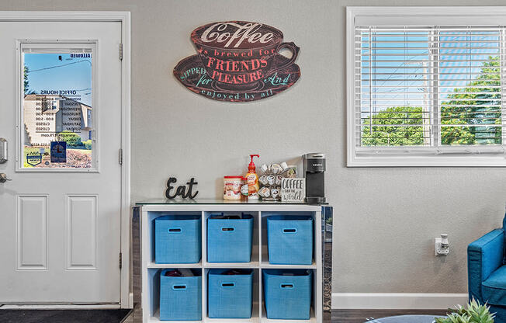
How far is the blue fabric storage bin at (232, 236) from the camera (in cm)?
210.4
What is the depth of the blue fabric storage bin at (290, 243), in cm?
209.0
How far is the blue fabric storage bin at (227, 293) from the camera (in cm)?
210.2
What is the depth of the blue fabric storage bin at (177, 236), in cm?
210.5
